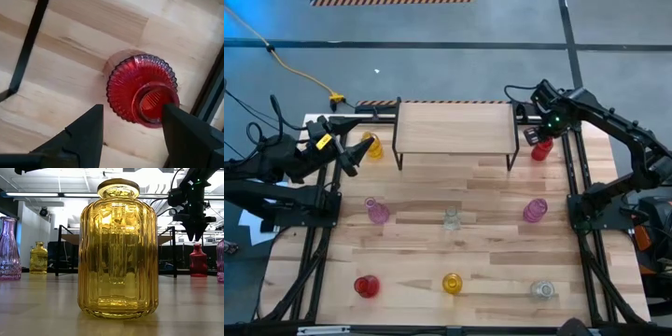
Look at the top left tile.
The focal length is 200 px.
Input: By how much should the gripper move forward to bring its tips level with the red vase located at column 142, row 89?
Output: 1.9 centimetres.
